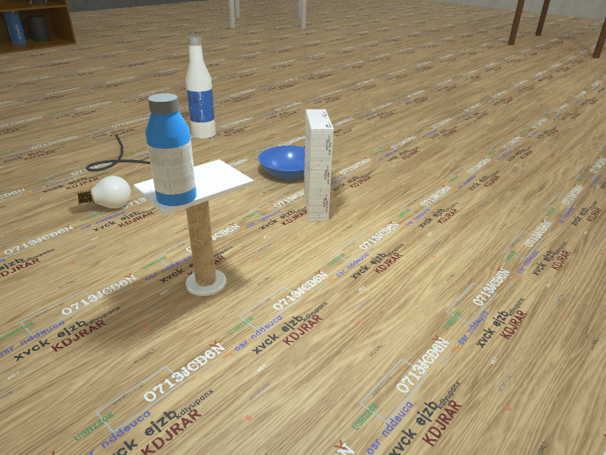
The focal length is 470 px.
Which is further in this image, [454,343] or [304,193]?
[304,193]

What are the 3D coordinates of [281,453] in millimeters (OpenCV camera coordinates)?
(-21, 221, 459)

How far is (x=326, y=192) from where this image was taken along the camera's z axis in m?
0.798

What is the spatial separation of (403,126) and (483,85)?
0.563 meters

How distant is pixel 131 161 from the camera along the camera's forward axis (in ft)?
3.348

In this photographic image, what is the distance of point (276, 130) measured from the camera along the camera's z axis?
3.950ft

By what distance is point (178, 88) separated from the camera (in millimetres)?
1508

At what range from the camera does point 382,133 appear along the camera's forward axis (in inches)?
47.41

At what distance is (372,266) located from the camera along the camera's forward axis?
28.26 inches

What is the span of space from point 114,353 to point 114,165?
0.557 metres

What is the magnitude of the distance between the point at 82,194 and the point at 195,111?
15.43 inches

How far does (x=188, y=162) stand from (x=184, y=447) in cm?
29.5

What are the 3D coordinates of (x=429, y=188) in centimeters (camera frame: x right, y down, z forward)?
(25.6, -7.9, 94.3)

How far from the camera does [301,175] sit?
0.937 m

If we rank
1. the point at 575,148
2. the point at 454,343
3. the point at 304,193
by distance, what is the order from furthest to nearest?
the point at 575,148 → the point at 304,193 → the point at 454,343

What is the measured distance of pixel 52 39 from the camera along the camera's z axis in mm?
2096

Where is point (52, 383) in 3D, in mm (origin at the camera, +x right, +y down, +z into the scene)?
(-279, 174, 525)

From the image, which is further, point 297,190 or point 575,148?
point 575,148

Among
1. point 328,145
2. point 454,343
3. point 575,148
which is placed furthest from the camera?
point 575,148

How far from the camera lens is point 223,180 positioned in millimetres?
594

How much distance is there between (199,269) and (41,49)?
1.796 meters

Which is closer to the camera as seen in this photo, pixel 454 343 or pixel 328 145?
pixel 454 343

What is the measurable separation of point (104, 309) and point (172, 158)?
25.4 centimetres
